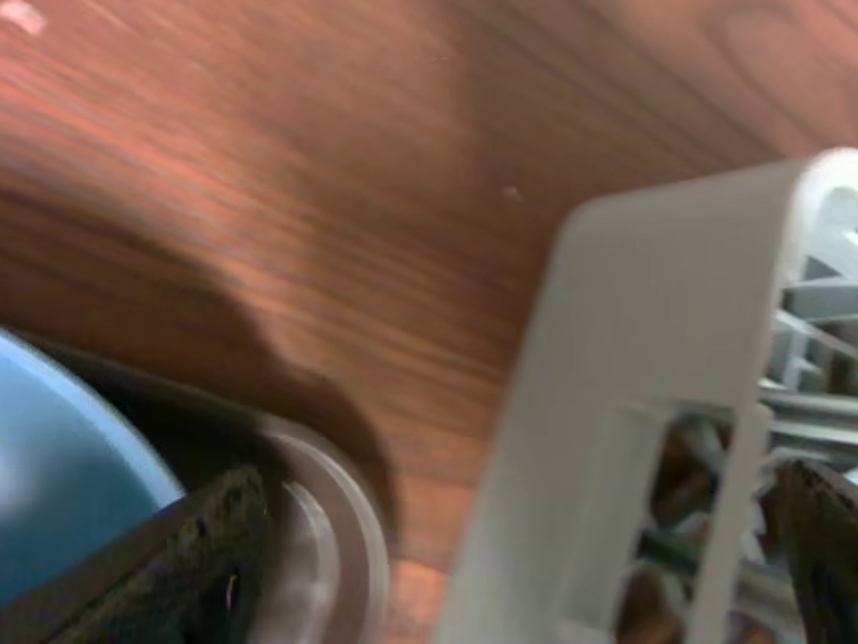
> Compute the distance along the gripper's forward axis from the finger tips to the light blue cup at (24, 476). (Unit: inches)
1.8 in.
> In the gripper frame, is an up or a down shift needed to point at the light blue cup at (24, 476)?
Down.
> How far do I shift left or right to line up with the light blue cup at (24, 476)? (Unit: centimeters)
11.6 cm to the left.
